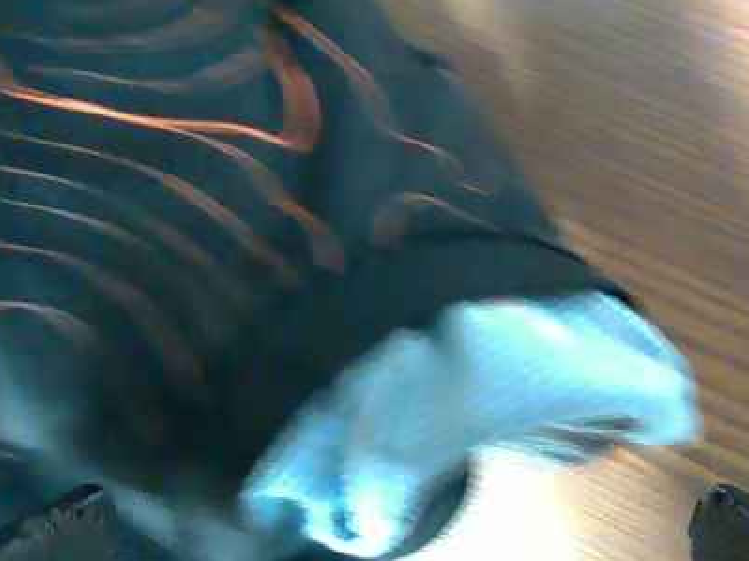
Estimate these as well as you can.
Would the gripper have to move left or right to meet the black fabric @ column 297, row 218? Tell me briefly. To grasp the black fabric @ column 297, row 218, the jaws have to slide left.
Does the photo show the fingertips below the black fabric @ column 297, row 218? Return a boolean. True.
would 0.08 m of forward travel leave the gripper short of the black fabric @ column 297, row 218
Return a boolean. True
